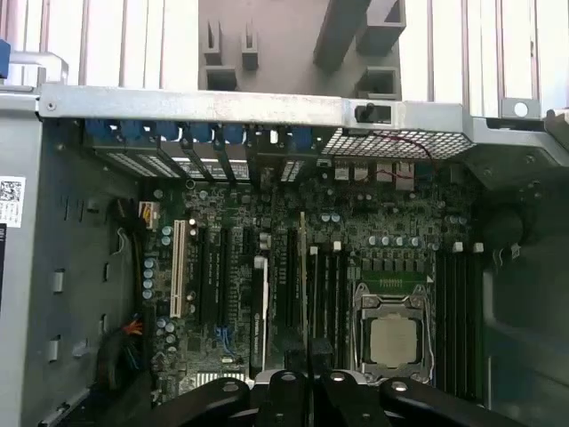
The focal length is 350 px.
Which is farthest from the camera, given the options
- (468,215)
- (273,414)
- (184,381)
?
(468,215)

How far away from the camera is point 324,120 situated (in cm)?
18.6

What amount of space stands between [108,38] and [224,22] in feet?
0.390

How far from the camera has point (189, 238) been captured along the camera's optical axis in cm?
32.3

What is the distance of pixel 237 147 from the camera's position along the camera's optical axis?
22.8 cm

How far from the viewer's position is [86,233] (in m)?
0.232

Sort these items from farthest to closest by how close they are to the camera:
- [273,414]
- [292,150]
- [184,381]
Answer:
1. [184,381]
2. [292,150]
3. [273,414]

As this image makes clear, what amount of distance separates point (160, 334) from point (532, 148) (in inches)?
12.57

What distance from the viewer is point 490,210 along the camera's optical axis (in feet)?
1.073

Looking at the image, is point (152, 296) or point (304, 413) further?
point (152, 296)

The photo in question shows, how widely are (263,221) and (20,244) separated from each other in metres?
0.193

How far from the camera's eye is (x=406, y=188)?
31.1 centimetres

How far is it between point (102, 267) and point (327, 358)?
0.192 m

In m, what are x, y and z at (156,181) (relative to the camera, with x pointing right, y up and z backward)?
(-0.118, 0.034, -0.327)

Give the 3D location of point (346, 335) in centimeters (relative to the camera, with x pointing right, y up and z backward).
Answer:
(5.9, -10.8, -32.6)

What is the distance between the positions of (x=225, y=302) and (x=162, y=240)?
80mm

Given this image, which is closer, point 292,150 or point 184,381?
point 292,150

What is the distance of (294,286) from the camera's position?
0.326 metres

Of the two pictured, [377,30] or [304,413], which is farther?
[377,30]

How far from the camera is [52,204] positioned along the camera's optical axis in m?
0.192

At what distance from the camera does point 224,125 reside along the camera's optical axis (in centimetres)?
21.1

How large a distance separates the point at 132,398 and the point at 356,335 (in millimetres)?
193

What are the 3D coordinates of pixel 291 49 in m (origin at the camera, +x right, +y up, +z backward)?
(0.008, 0.173, -0.357)
